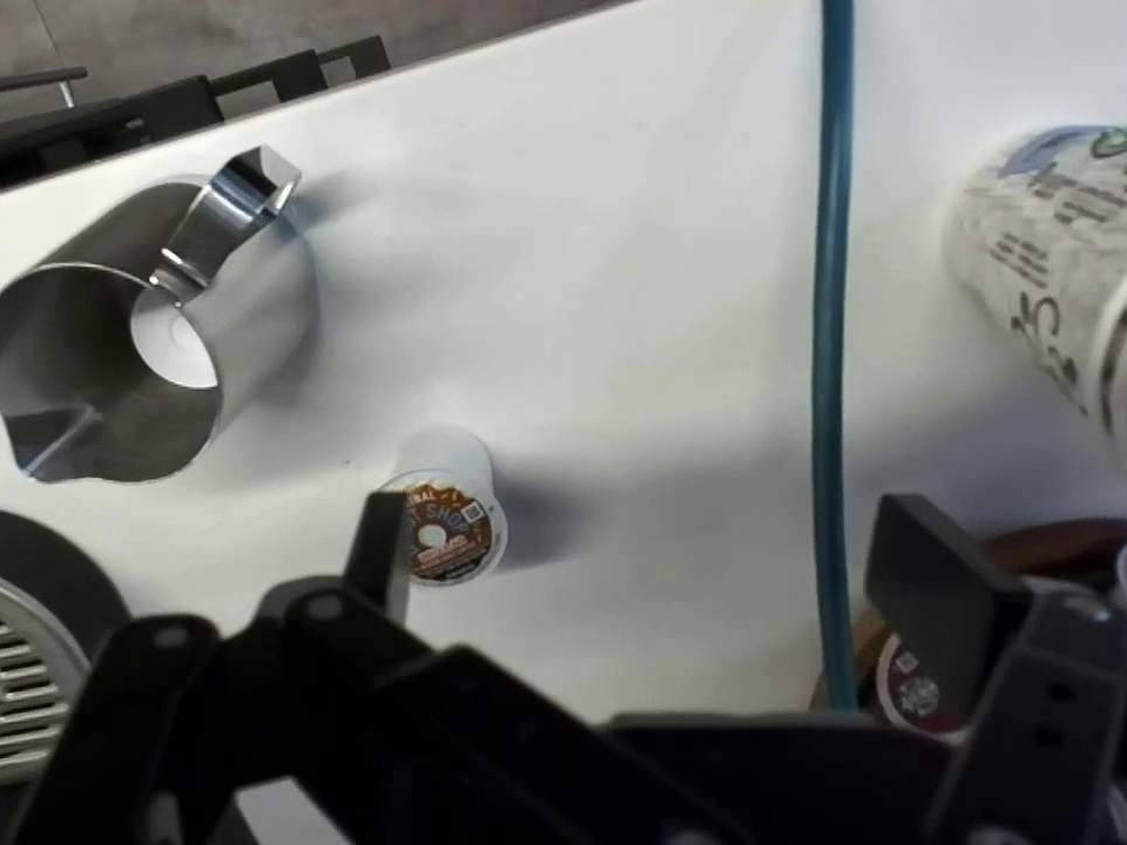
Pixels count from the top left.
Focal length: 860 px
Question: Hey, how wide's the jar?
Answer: To grasp the jar, the gripper must open about 0.065 m.

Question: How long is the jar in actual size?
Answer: At its longest, the jar measures roughly 0.109 m.

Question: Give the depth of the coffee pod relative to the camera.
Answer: The coffee pod has a depth from the camera of 0.293 m.

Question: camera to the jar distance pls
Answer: The jar appears at a camera distance of 0.258 m.

